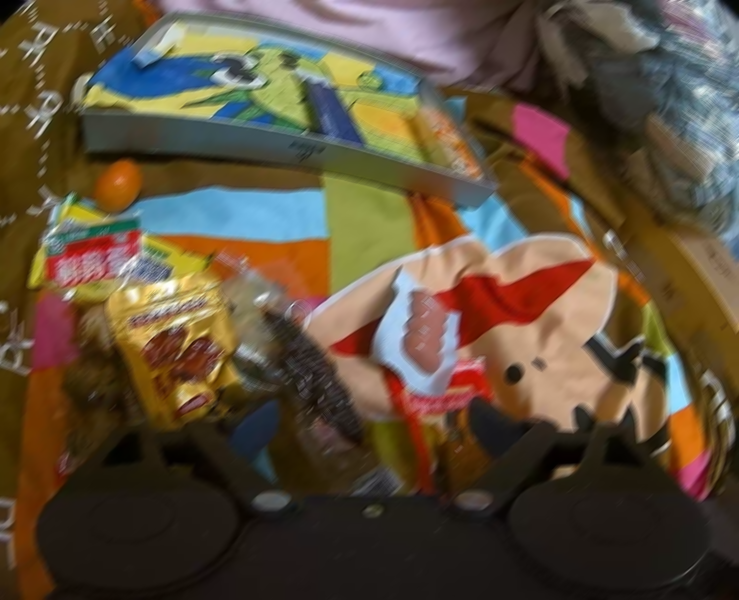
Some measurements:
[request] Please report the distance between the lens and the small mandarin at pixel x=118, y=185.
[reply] approx. 15.9 cm
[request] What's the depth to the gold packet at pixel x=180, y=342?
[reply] approx. 14.4 cm
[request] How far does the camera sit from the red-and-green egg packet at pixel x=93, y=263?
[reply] approx. 13.6 cm
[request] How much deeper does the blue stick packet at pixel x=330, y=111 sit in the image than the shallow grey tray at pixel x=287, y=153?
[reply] approx. 5.2 cm
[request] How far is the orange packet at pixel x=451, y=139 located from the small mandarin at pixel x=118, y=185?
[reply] approx. 29.1 cm
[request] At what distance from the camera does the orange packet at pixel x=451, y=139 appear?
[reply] approx. 30.3 cm
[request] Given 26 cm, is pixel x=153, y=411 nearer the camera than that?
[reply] yes
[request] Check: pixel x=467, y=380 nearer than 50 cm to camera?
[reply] yes
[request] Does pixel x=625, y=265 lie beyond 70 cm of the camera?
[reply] no
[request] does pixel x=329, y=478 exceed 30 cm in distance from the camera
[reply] no
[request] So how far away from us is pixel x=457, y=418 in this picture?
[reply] approx. 21.0 cm
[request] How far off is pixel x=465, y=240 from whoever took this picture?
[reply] approx. 28.2 cm
